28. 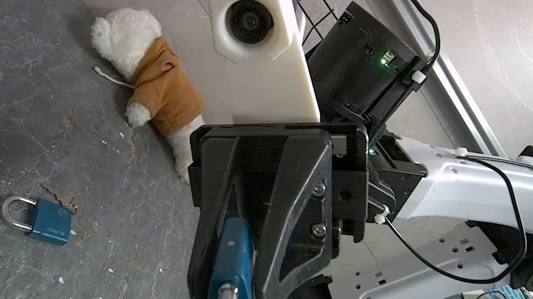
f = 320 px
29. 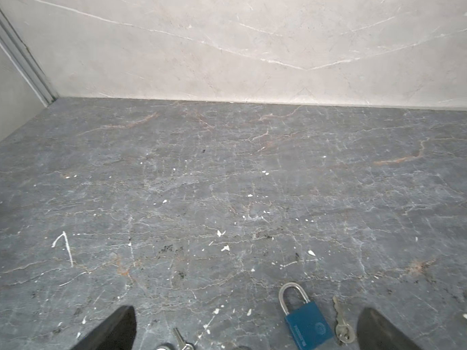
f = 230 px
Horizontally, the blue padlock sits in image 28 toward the left.
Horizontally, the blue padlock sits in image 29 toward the right.
